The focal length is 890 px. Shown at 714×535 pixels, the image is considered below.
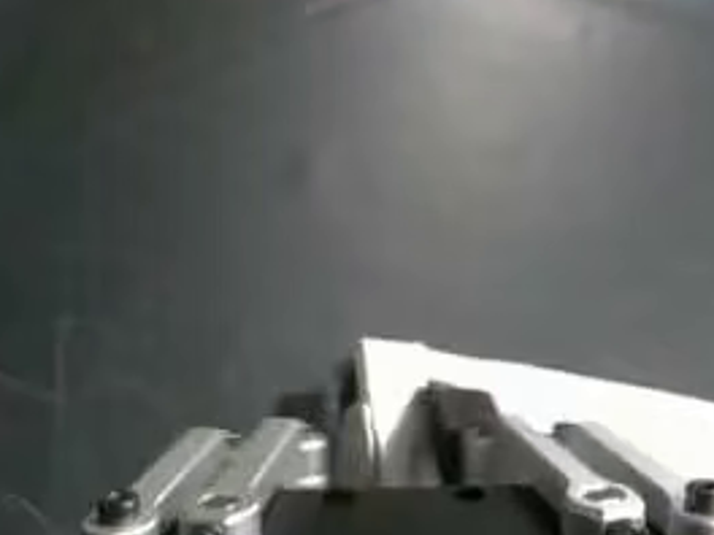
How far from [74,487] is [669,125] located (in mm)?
305

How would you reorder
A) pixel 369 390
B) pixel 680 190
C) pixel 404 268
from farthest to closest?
pixel 680 190
pixel 404 268
pixel 369 390

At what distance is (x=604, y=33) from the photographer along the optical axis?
0.45 meters

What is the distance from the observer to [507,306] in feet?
0.95

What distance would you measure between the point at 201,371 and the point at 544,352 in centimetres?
10.6

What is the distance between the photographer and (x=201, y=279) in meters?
0.27

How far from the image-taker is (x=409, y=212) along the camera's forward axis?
0.31 meters

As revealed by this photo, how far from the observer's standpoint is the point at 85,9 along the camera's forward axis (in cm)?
35.8

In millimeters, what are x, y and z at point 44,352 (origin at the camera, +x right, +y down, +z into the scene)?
(-82, 22, 234)

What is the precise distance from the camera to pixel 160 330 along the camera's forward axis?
9.79 inches

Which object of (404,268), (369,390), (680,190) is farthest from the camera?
(680,190)

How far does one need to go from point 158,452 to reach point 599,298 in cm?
15.7

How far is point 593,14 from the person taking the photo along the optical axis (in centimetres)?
46.8

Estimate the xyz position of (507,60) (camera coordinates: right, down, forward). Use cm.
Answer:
(7.0, -9.6, 40.8)

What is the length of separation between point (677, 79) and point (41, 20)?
29.8 cm

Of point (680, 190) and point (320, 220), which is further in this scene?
point (680, 190)

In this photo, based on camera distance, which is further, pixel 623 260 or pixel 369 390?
pixel 623 260

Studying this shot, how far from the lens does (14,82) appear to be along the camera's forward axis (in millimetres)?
313

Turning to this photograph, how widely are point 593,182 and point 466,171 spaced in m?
0.06

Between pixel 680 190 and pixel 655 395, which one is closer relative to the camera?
pixel 655 395

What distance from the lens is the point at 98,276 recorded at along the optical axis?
25.7 centimetres

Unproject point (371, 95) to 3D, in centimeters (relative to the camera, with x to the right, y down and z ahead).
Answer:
(0.6, -7.1, 36.0)

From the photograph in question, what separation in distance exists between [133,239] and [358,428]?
8.9 cm
